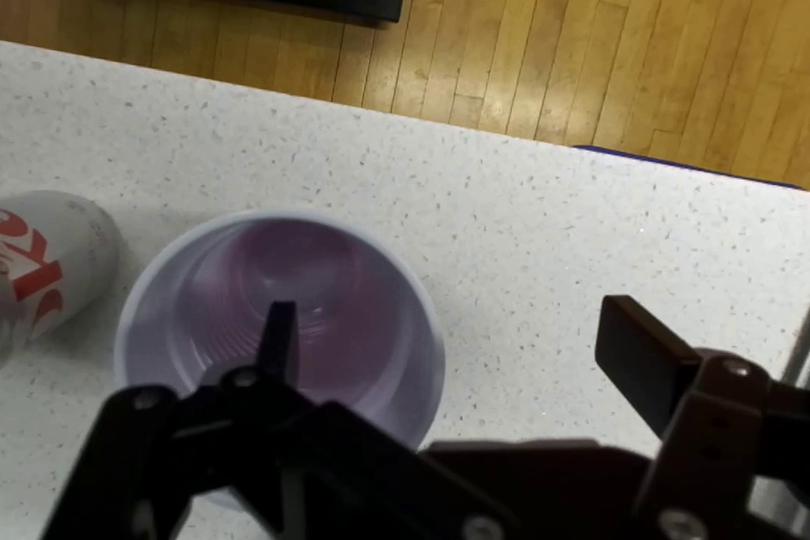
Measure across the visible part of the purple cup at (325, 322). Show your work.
Actual span ≈ 8.9 cm
Edges: (136, 281), (443, 348)
Apparent span = √((443 − 136)² + (348 − 281)²) = 314 px
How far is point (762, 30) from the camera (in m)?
1.082
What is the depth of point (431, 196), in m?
0.271
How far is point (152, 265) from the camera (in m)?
0.154
